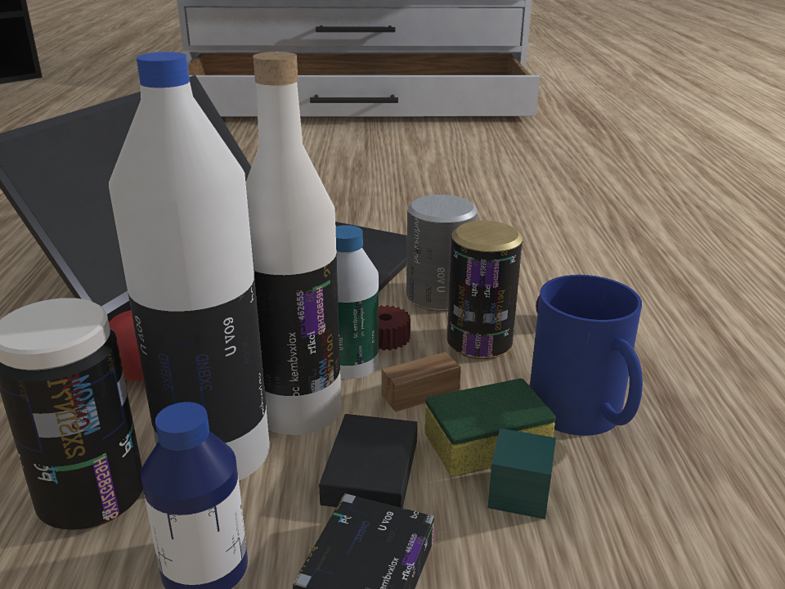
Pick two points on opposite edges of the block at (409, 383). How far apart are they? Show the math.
Physical size ~ 7.3 cm
Edges: (382, 392), (460, 369)
Size in pixels = sqrt((460 - 382)**2 + (392 - 369)**2) = 81 px
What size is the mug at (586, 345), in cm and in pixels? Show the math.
Physical size ~ 13.6 cm
Edges: (586, 275), (586, 434)
Size in pixels = 434 - 275 = 159 px
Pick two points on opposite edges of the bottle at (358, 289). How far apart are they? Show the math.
Physical size ~ 14.3 cm
Edges: (356, 226), (361, 377)
Size in pixels = sqrt((361 - 356)**2 + (377 - 226)**2) = 151 px
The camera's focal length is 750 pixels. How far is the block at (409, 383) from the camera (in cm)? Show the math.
Distance = focal length * physical size / size in pixels = 750 * 7.3 / 81 = 67.6 cm
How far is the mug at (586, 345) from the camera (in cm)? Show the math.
Distance = focal length * physical size / size in pixels = 750 * 13.6 / 159 = 64.2 cm
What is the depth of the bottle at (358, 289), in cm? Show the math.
Distance = focal length * physical size / size in pixels = 750 * 14.3 / 151 = 71.0 cm
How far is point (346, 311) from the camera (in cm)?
66.5
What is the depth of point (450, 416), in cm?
58.9
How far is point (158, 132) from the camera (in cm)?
46.0
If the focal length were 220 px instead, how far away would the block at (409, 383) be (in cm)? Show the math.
Distance = focal length * physical size / size in pixels = 220 * 7.3 / 81 = 19.8 cm
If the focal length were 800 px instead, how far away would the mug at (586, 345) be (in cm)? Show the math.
Distance = focal length * physical size / size in pixels = 800 * 13.6 / 159 = 68.4 cm
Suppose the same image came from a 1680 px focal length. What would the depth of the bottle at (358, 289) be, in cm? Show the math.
Distance = focal length * physical size / size in pixels = 1680 * 14.3 / 151 = 159.1 cm
